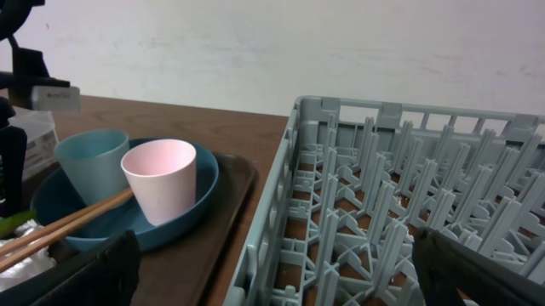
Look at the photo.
### How far past the fingertips, in the pointing direction, is the light-blue cup located at (88, 150)? A rough figure will do.
232 mm.

### How far above or below the gripper's pointing line is the brown tray located at (176, 267) in the wrist camera image? A rough figure will do.
154 mm down.

### how far left-right is the brown tray located at (176, 267) relative to the hand
A rough figure will do.
96 mm to the left.

### Along the gripper's forward direction, how far do the fingertips have left to the brown tray located at (176, 267)? A rough figure will do.
135 mm.

### Question for the scene: gripper goes 89 mm ahead in its facing direction — is the pale-pink cup located at (159, 162) still beyond it?
Yes.

### Align with the light-blue cup located at (88, 150): left or right?
Left.

### Should the hand be moved left or right to match up with the pale-pink cup located at (159, 162)?
Left.

